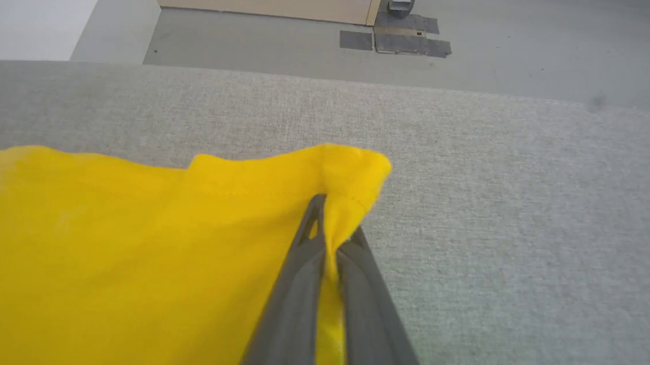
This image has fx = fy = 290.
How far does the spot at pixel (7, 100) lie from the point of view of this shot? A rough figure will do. roughly 0.13 meters
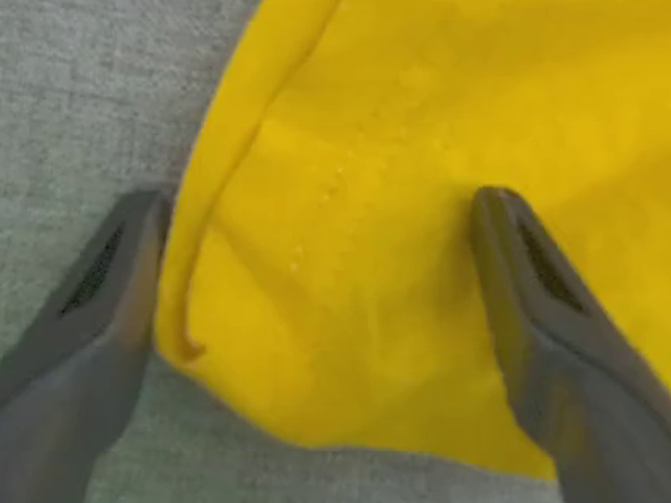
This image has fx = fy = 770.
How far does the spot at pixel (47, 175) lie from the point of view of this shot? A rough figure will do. roughly 0.09 meters
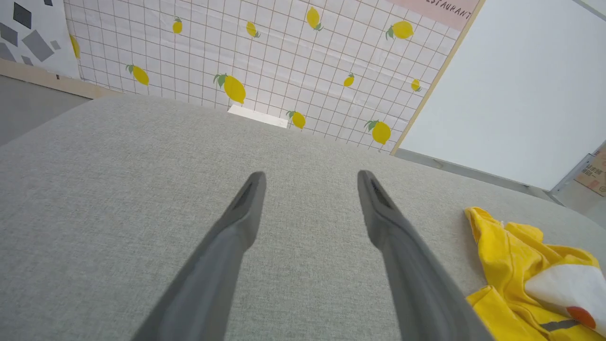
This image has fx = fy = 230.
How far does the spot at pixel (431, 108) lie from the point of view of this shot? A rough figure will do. roughly 1.09 meters
